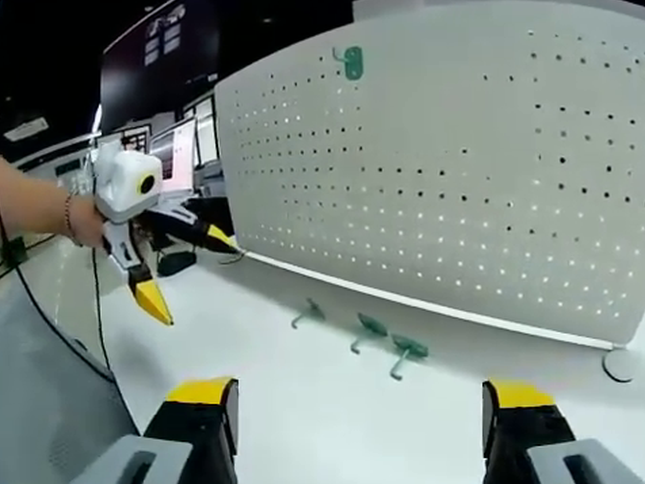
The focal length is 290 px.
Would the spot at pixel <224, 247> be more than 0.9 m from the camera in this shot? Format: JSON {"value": false}
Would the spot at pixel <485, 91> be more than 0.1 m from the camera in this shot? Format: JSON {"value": true}
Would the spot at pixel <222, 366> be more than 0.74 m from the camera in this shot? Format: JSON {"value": false}
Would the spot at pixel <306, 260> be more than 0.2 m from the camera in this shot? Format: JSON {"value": true}
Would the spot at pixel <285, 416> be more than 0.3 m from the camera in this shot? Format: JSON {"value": false}
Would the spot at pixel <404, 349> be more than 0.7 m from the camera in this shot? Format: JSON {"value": false}
